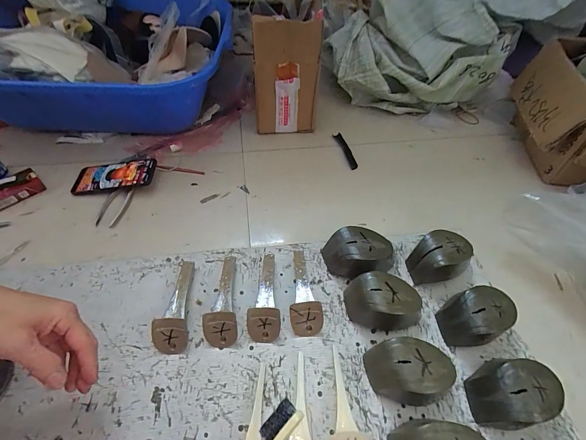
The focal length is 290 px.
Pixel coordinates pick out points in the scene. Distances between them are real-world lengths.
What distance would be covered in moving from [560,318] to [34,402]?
771mm

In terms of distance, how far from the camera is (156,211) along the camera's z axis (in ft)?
1.912

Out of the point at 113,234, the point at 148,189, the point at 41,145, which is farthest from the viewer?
the point at 41,145

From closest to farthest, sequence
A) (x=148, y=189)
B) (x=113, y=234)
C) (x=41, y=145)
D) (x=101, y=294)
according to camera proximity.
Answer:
(x=101, y=294) → (x=113, y=234) → (x=148, y=189) → (x=41, y=145)

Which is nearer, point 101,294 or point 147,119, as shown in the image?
point 101,294

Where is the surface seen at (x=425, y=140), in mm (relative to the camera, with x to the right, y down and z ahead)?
(341, -203, 753)

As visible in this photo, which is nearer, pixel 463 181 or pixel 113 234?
pixel 113 234

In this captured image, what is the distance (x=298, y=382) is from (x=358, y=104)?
0.732m

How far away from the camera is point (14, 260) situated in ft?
1.641

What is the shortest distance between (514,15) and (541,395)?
0.989m

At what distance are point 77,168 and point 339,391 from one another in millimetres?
678

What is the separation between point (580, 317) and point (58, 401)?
77.8 centimetres

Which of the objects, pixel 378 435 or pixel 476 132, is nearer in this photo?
pixel 378 435

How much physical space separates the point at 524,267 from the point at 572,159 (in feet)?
0.917

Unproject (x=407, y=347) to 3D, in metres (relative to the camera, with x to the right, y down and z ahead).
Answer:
(0.146, 0.163, 0.376)

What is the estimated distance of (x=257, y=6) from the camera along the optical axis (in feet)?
3.396

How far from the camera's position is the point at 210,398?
0.387m

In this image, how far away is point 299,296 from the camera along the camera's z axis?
0.475 metres

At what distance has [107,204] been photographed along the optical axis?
0.582 m

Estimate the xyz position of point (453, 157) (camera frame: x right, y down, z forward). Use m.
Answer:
(0.401, -0.157, 0.734)

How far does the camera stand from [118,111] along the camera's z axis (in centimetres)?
63.0

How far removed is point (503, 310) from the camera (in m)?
0.417

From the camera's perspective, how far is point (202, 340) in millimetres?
429
